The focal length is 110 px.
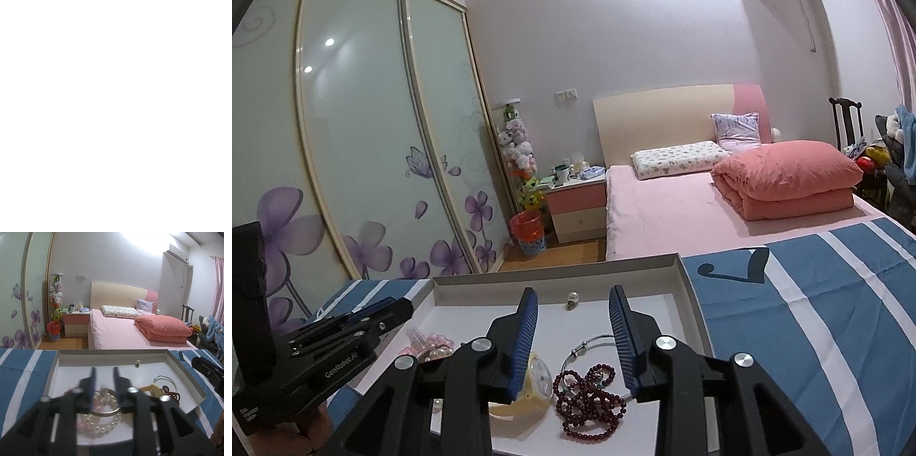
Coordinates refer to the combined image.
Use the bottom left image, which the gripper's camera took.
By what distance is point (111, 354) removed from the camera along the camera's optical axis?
0.894 feet

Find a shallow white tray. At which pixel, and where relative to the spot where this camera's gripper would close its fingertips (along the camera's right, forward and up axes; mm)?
(189, 380), offset (217, 83, -60)

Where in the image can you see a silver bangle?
[105, 413]

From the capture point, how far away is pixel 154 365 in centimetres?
28.5

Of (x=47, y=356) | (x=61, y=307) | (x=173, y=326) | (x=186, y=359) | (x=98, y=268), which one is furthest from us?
(x=61, y=307)

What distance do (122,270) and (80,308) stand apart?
1135 millimetres

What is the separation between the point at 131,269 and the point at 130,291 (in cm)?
49.6

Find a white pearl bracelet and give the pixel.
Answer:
(105,425)

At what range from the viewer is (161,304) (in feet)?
7.483

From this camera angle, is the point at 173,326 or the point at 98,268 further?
the point at 98,268

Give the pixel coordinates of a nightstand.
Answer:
[76,323]

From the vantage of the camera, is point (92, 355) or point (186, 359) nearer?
point (92, 355)

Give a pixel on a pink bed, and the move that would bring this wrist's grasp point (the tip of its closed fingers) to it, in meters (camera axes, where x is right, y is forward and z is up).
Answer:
[122, 331], offset (0.136, 1.126, 0.180)

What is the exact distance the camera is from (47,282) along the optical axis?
4.795 feet

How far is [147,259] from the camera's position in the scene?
1.683 meters

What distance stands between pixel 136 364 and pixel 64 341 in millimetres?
1693

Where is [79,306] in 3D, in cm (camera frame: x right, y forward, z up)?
(-59.8, 180.2, 70.5)

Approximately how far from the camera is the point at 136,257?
1.626m

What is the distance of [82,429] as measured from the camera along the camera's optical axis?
11.6 centimetres

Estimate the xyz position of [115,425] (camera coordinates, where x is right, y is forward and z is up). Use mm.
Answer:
(8, 134, -130)

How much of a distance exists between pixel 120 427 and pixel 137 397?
4.41 inches

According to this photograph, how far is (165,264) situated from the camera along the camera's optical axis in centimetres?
177.6
